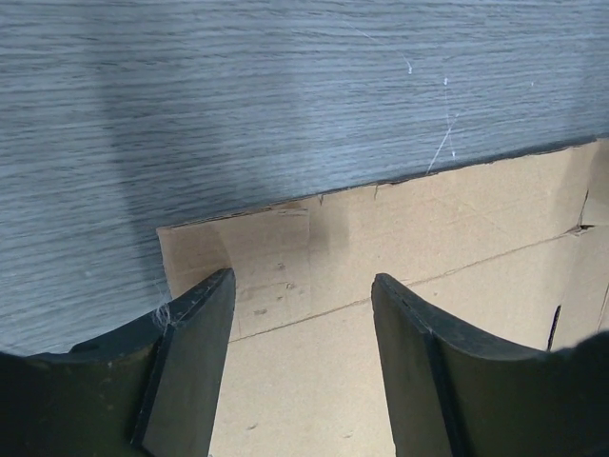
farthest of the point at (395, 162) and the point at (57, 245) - The point at (395, 162).
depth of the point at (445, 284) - 209mm.
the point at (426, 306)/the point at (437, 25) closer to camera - The point at (426, 306).
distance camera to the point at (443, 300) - 213mm.
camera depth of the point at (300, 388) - 190mm.
